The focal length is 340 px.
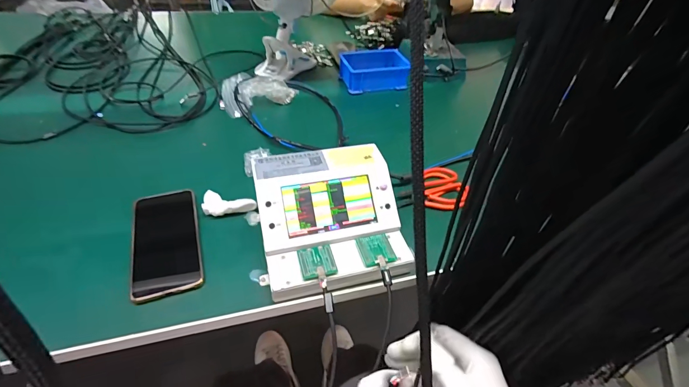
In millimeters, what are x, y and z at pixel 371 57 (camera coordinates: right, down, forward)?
(63, -313, 784)

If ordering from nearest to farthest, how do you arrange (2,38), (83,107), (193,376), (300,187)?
1. (300,187)
2. (83,107)
3. (2,38)
4. (193,376)

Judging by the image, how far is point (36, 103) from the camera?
0.61m

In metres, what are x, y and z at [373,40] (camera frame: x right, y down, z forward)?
(0.079, -0.411, 0.914)

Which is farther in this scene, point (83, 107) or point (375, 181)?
point (83, 107)

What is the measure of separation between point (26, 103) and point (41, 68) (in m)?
0.14

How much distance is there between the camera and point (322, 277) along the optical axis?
37.2 cm

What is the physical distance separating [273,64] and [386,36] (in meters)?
0.33

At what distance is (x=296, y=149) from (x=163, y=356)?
1393 mm

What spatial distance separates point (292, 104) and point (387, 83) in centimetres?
21.8

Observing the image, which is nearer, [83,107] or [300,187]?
[300,187]

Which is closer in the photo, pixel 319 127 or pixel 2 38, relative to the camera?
pixel 319 127

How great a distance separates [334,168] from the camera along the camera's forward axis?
43.4 centimetres

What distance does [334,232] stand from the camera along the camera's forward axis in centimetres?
41.4

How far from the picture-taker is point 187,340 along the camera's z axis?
5.059ft

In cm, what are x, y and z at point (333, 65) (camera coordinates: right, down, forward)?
(-2.7, -31.6, 83.8)

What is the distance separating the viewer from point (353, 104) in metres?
0.74

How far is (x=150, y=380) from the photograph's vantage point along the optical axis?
143.1cm

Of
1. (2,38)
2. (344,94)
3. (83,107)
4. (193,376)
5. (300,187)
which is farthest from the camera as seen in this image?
(193,376)

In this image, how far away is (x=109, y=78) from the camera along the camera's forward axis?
2.270 feet

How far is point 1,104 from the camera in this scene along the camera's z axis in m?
0.60

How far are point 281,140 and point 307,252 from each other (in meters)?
0.24

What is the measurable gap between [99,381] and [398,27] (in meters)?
1.53
